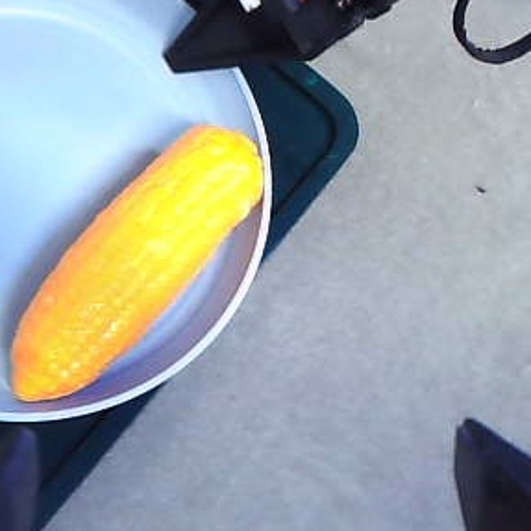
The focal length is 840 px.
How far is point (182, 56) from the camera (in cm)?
38.1
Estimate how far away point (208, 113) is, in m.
0.394
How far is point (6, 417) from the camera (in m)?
0.322
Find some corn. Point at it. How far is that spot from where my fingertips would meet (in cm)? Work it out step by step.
Where the fingertips would meet: at (255, 446), depth ≈ 12.3 cm
Corn: at (147, 245), depth ≈ 33.4 cm
Ahead = object depth − fingertip depth = 33.4 − 12.3 = 21.1 cm
Right of the fingertips ≈ -4.2 cm
Down from the fingertips ≈ -3.0 cm
Distance = √(ahead² + right² + down²) = √(21.1² + (-4.2)² + (-3.0)²) = 21.7 cm
